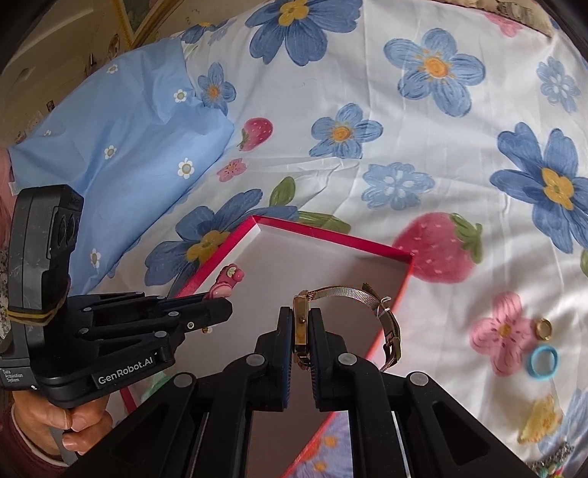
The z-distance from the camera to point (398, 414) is 5.5 cm.
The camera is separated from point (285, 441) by 13.0 cm.
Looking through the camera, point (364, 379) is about 6.0 cm away.
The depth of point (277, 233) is 30.1 cm.
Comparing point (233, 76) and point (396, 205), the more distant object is point (233, 76).
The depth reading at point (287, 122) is 49.2 cm.
